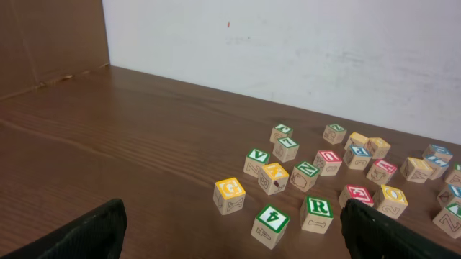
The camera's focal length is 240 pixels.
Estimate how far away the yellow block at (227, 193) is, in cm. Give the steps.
True size ~ 4.2 cm
Edges: (223, 180), (234, 212)
Size in pixels = sqrt((234 - 223)**2 + (212 - 180)**2) = 34 px
Distance from the camera = focal length * true size / size in pixels = 240 * 4.2 / 34 = 29.6 cm
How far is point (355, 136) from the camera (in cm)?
45.2
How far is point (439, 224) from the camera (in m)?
0.322
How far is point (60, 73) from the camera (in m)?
0.560
